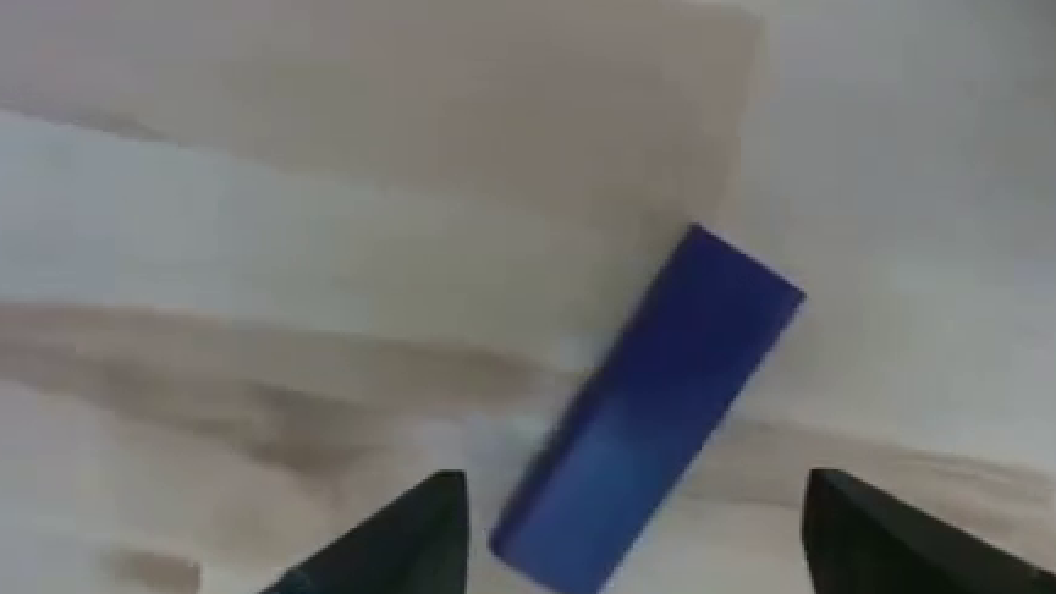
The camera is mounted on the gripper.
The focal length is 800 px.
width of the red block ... Red block not found
